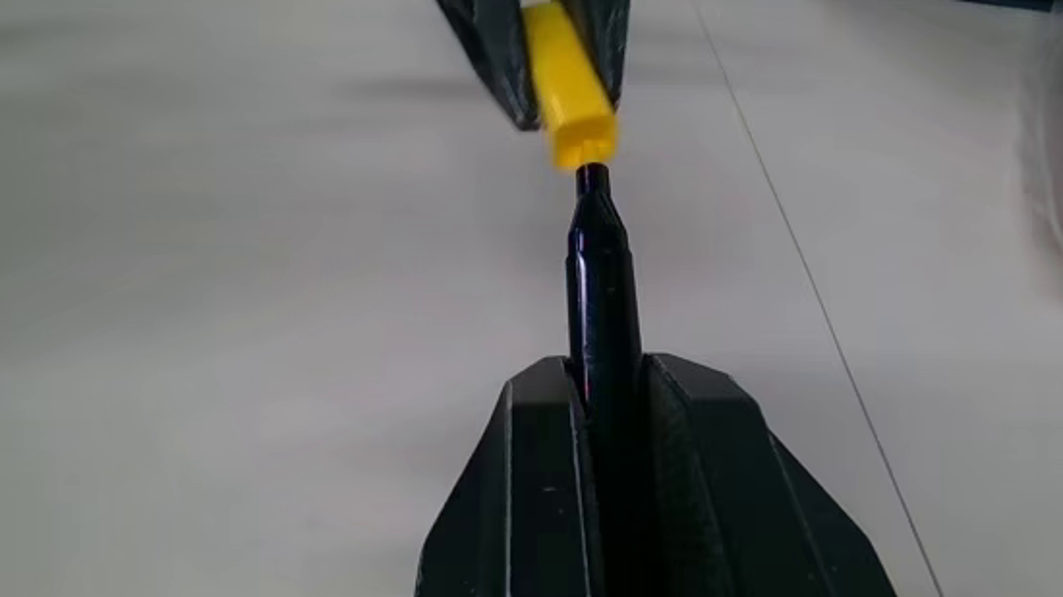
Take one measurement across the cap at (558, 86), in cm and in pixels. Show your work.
True size ≈ 1.0 cm
Edge pixels: (535, 93), (597, 76)
Size in the image = √((597 − 535)² + (93 − 76)²) = 64 px
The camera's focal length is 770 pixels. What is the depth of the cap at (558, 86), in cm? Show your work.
Depth = focal length × true size ÷ size in the image = 770 × 1.0 ÷ 64 = 12.0 cm
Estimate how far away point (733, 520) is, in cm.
6.3
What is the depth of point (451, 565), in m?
0.065
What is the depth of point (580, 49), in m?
0.127
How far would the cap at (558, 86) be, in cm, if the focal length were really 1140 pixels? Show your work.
Depth = focal length × true size ÷ size in the image = 1140 × 1.0 ÷ 64 = 17.8 cm
